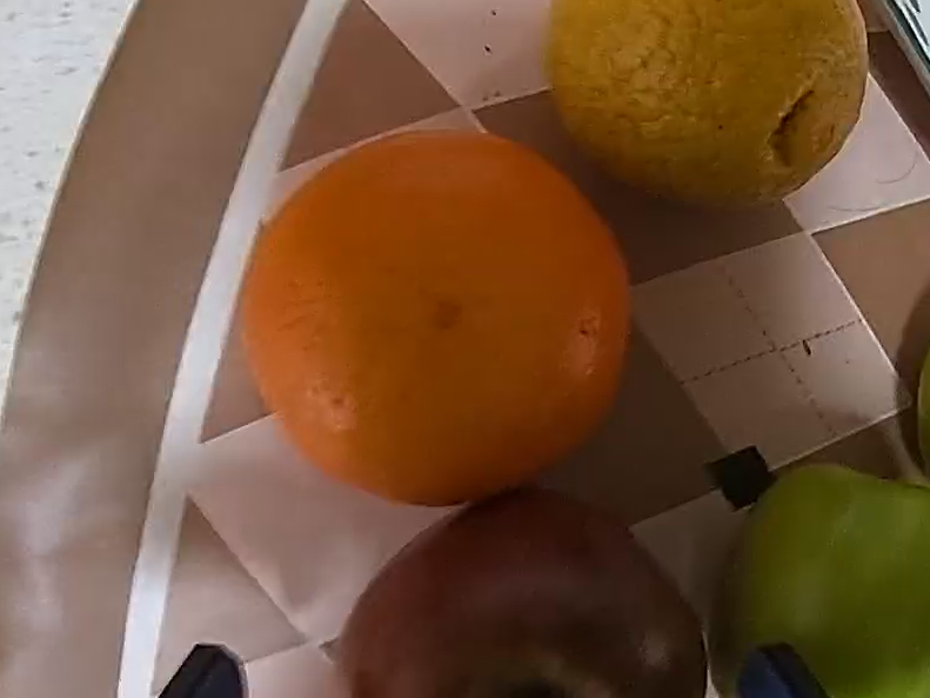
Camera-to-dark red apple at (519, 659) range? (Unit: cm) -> 10 cm
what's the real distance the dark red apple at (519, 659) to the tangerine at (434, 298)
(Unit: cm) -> 5 cm
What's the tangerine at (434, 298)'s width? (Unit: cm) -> 6 cm
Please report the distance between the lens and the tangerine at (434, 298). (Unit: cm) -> 10 cm
